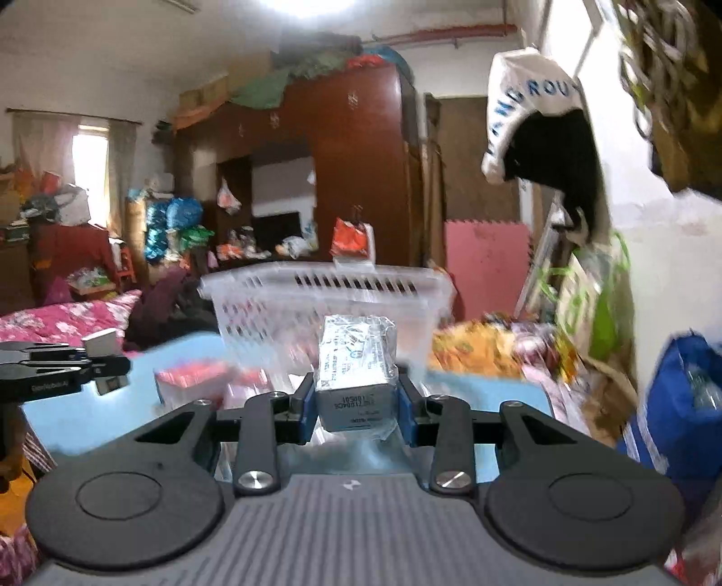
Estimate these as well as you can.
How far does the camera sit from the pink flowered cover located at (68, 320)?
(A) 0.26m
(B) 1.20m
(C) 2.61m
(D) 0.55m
B
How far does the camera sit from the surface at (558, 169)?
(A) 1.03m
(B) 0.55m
A
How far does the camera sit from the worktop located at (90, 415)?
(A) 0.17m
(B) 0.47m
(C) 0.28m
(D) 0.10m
C
